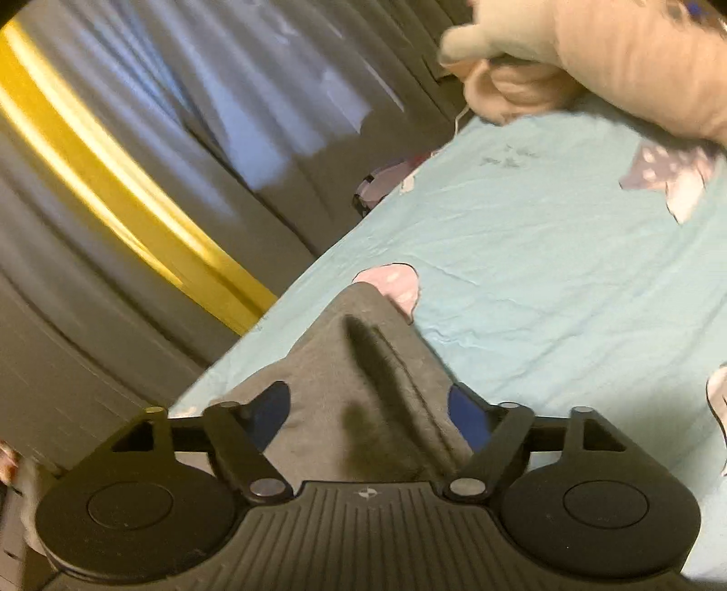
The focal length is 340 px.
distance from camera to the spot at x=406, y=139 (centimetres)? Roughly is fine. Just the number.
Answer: 123
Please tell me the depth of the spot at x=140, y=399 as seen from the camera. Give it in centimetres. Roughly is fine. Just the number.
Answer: 115
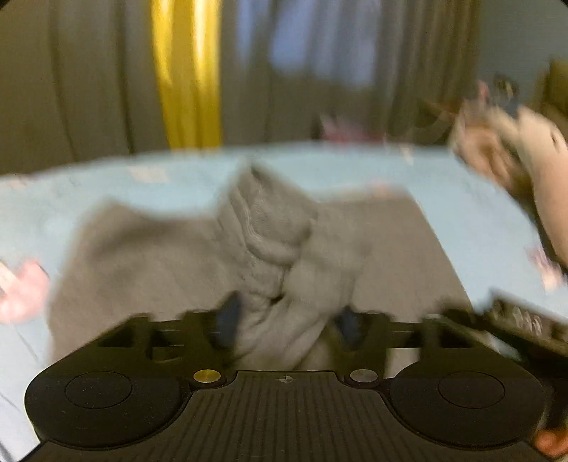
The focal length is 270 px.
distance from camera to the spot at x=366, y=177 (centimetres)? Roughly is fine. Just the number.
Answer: 50
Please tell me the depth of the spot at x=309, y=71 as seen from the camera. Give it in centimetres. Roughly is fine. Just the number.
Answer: 106
